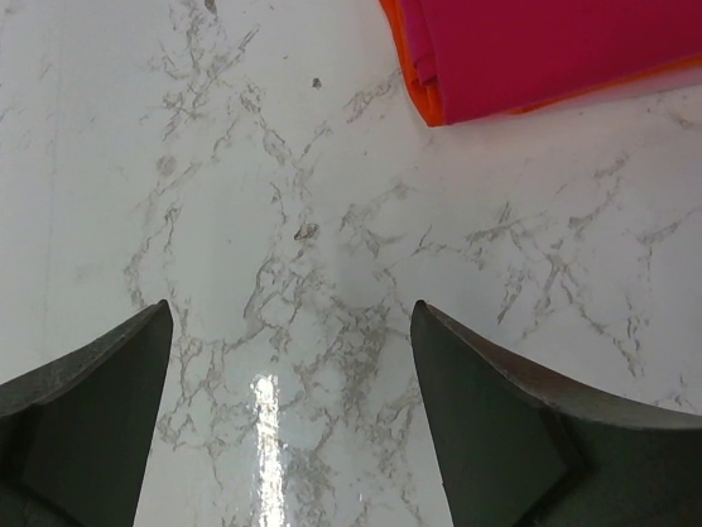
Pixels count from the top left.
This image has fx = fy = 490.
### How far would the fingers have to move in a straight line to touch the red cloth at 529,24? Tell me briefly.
Something like 5.8 in.

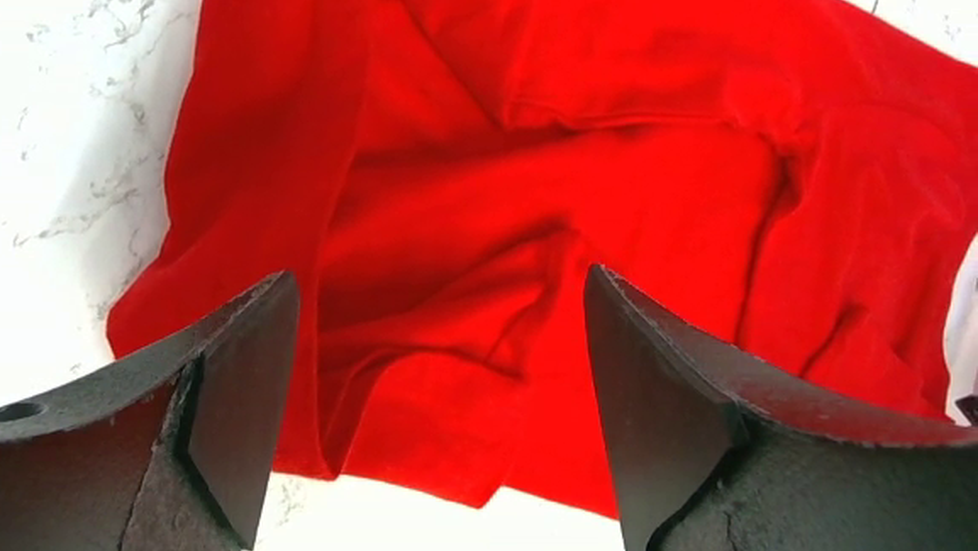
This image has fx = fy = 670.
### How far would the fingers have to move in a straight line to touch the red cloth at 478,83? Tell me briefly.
Something like 4.8 in.

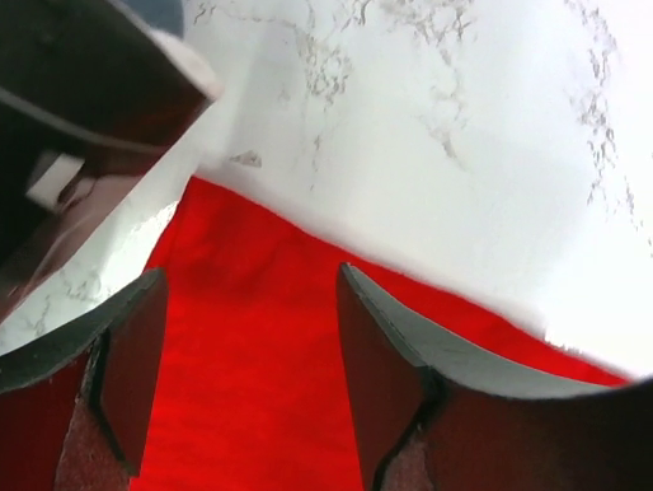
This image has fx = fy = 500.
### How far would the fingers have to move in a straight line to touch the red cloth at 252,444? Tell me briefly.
Something like 3.8 in.

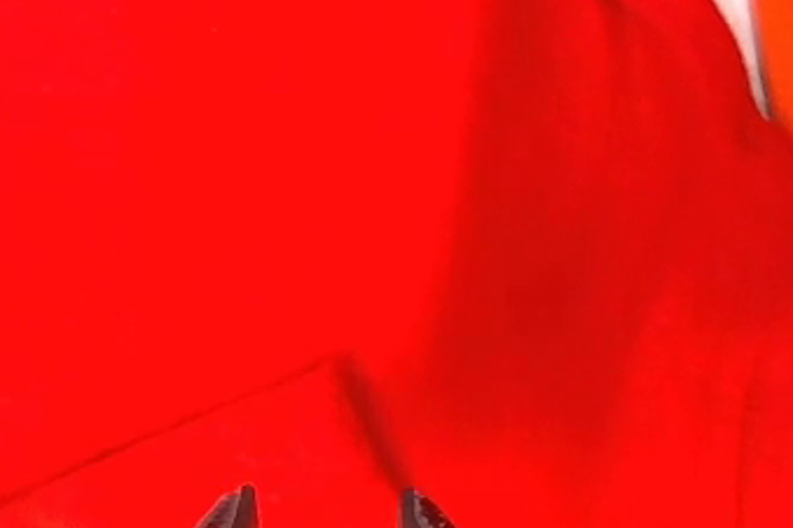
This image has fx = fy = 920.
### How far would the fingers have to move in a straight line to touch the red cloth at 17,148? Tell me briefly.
Something like 3.8 in.

